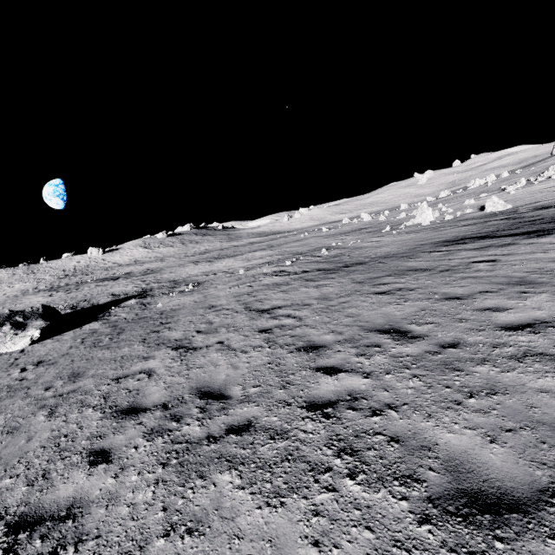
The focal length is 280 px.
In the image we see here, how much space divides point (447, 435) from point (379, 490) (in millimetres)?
1123

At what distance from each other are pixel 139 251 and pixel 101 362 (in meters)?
73.3

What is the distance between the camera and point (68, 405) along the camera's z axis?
21.7ft

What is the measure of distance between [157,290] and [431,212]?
27.1 m

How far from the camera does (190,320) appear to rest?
38.6ft

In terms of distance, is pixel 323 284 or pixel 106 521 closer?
pixel 106 521

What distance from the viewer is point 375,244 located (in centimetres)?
2073

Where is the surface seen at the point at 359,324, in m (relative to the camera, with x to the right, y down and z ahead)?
(2.11, 1.22, 7.14)

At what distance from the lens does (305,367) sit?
5.68 m

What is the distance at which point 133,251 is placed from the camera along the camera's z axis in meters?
75.6

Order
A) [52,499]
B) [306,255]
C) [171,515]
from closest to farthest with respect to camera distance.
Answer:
[171,515] < [52,499] < [306,255]

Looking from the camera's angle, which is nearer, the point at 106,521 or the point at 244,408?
the point at 106,521

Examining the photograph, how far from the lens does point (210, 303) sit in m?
14.4

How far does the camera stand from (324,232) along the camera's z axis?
43.1 m

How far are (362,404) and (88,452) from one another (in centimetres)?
461

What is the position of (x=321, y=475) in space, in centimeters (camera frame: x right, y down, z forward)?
(51, 229, 320)

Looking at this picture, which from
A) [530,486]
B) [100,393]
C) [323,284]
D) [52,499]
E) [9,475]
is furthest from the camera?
[323,284]

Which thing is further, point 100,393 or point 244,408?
point 100,393

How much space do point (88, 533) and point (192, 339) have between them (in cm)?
612

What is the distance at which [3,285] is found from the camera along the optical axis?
56.9 meters

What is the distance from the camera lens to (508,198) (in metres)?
28.2

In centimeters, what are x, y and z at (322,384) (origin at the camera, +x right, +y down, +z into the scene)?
(80, 191, 496)

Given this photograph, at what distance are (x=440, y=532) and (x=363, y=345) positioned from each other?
3702 mm
